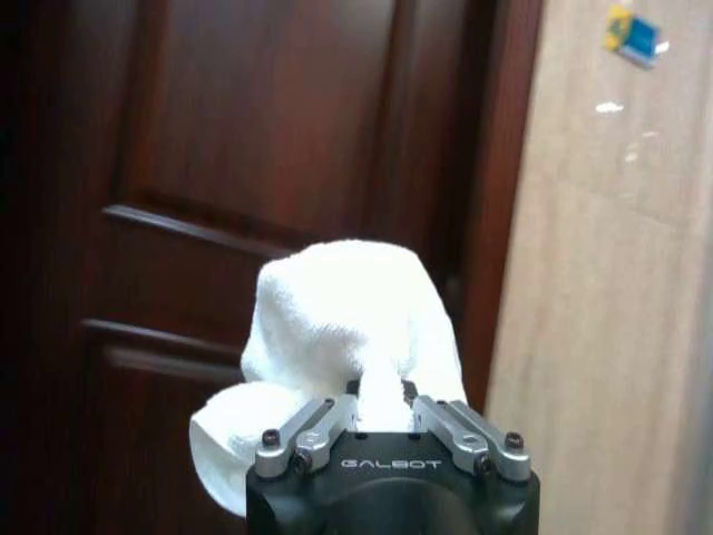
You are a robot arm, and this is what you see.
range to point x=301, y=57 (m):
0.627
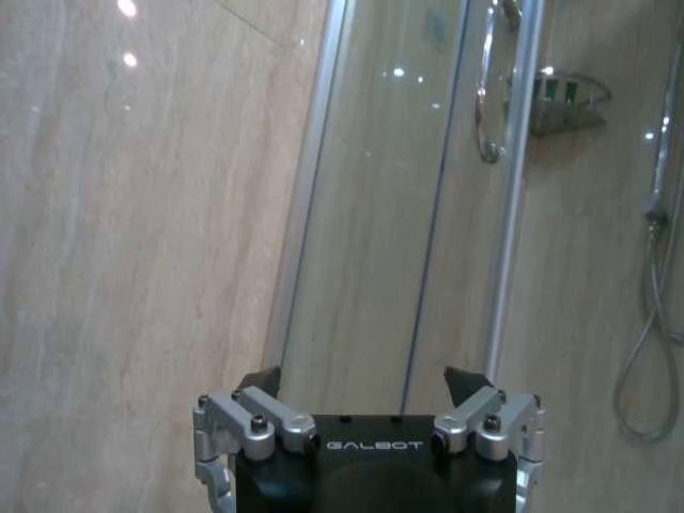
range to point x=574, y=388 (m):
1.005
